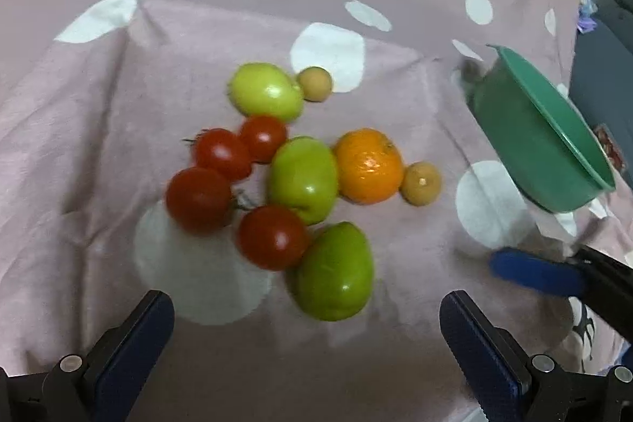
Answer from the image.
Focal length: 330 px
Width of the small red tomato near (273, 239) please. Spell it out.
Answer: three centimetres
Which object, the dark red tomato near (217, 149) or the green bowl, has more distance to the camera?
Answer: the green bowl
